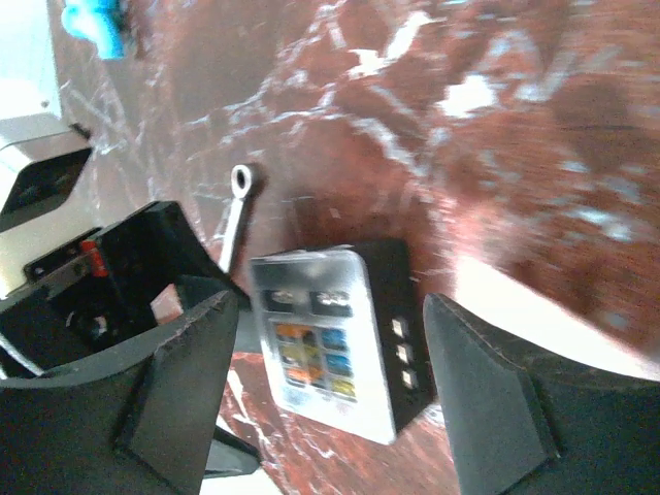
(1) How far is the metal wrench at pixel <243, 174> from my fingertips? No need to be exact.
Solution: 6 inches
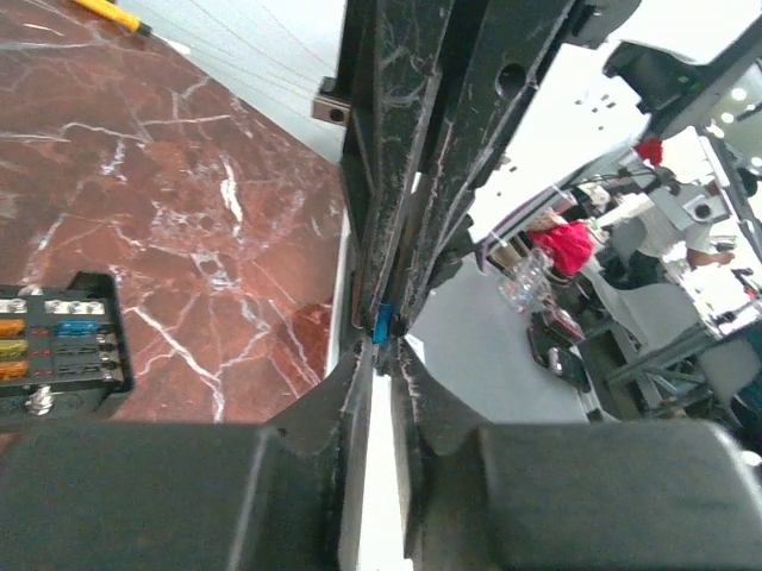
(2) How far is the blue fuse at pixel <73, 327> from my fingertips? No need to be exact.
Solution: 8 inches
